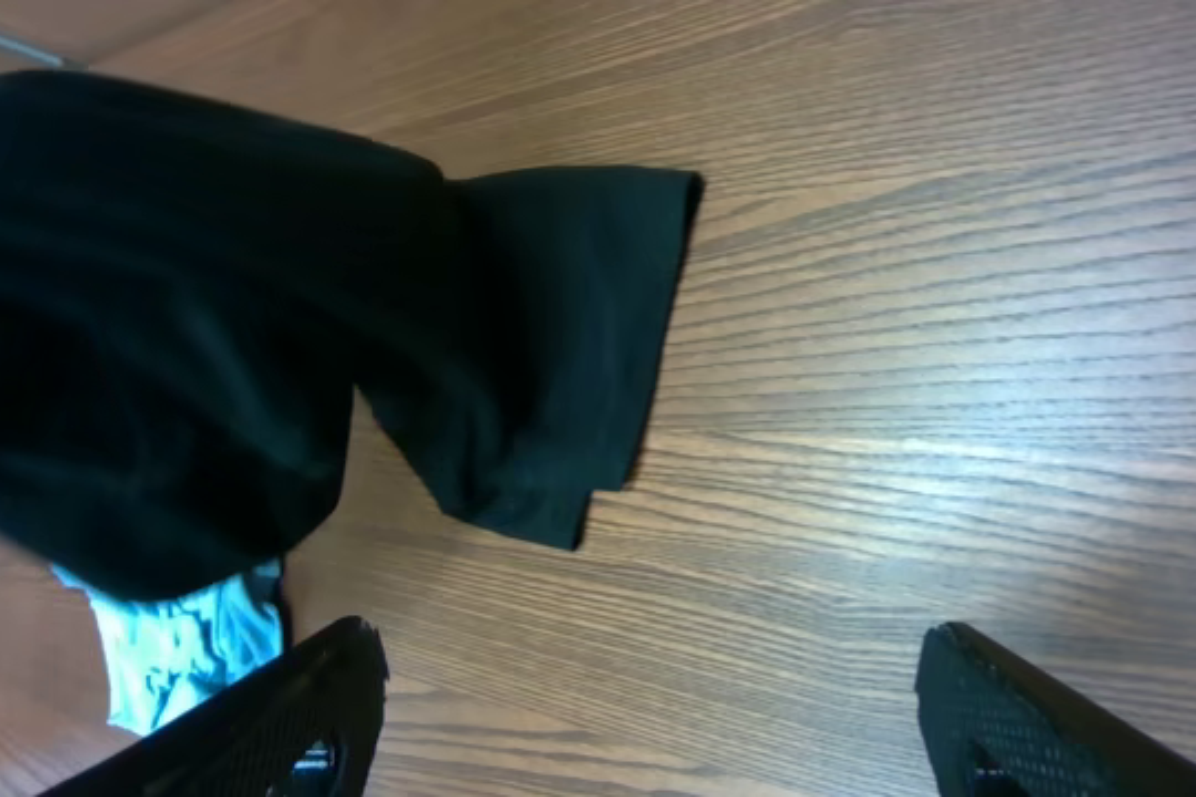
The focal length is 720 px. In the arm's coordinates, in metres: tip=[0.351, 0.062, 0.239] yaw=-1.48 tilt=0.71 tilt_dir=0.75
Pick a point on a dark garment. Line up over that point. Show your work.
Dark garment: pixel (220, 262)
Spot straight below the gripper: (919, 535)
Error right in the image ≈ -0.230 m
Error up in the image ≈ 0.108 m
Image right, in the arm's axes = (cos(yaw), sin(yaw)) = (cos(-1.48), sin(-1.48)) = (0.091, -0.996)
Image up, in the arm's axes = (-sin(yaw), cos(yaw)) = (0.996, 0.091)
Move = error right × image right + error up × image up = -0.230 × (0.091, -0.996) + 0.108 × (0.996, 0.091) = (0.087, 0.239) m
Goal = tip + move = (0.351, 0.062) + (0.087, 0.239) = (0.438, 0.301) m
Distance to move = √(0.087² + 0.239²) = 0.254 m
Lined up before the move (within 0.02 m)? 0.254 ≥ 0.02, so no
